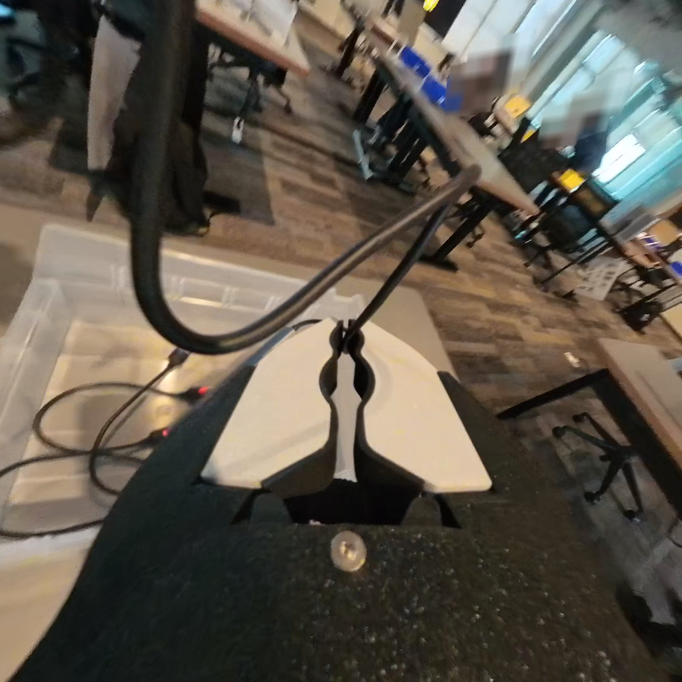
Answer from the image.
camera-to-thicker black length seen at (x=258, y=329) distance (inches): 3
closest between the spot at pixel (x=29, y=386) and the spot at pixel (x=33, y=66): spot at pixel (x=29, y=386)
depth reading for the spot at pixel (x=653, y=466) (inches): 44
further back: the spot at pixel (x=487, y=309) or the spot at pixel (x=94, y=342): spot at pixel (x=487, y=309)
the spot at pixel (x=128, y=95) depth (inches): 47
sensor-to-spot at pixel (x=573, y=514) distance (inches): 65
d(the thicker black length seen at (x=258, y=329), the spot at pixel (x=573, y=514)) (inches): 89
